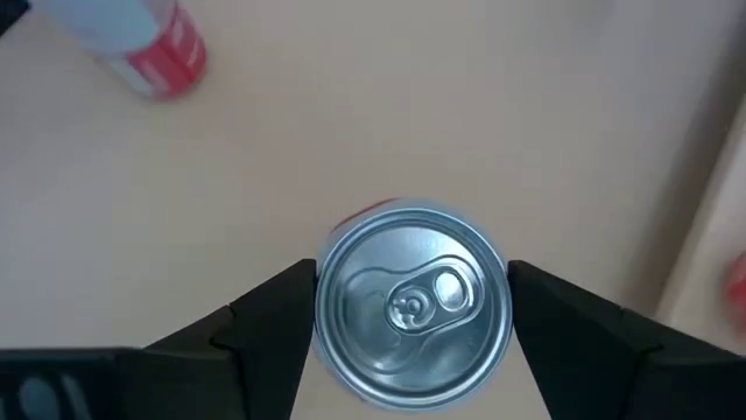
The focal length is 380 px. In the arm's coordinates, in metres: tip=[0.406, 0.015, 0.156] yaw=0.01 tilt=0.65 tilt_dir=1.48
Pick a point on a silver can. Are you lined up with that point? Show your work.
Silver can: at (415, 306)
Going straight down, the gripper lands at: (413, 276)
Error right in the picture ≈ -0.001 m
Error up in the picture ≈ -0.009 m
Picture right, in the arm's axes = (cos(yaw), sin(yaw)) = (cos(0.01), sin(0.01)) = (1.000, 0.010)
Picture up, in the arm's axes = (-sin(yaw), cos(yaw)) = (-0.010, 1.000)
Move = error right × picture right + error up × picture up = -0.001 × (1.000, 0.010) + (-0.009) × (-0.010, 1.000) = (-0.001, -0.009) m
Goal = tip + move = (0.406, 0.015) + (-0.001, -0.009) = (0.405, 0.006) m
Distance to move = √((-0.001)² + (-0.009)²) = 0.009 m
Lined up (within 0.02 m)? 0.009 < 0.02, so yes
